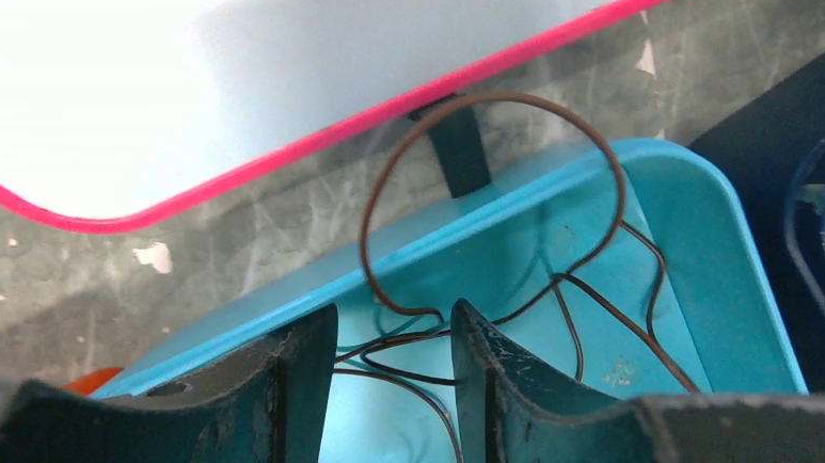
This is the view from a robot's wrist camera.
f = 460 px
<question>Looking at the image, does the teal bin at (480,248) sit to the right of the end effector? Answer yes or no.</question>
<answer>yes</answer>
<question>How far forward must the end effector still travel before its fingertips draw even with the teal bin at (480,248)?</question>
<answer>roughly 0.021 m</answer>
